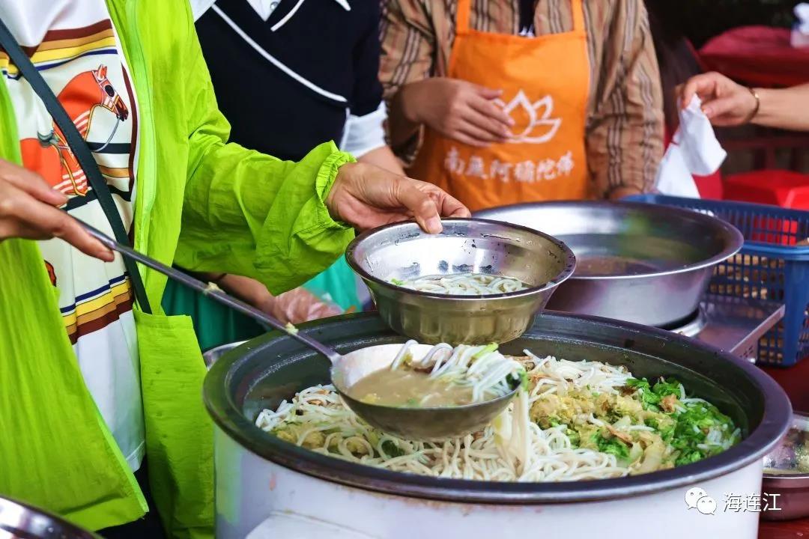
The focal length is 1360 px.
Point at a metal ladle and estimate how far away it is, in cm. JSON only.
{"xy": [347, 367], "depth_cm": 118.9}
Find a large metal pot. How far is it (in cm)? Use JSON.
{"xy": [630, 256], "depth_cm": 172.0}
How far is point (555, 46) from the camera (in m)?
2.225
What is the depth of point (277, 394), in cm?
128.1
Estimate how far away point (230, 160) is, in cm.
142.8
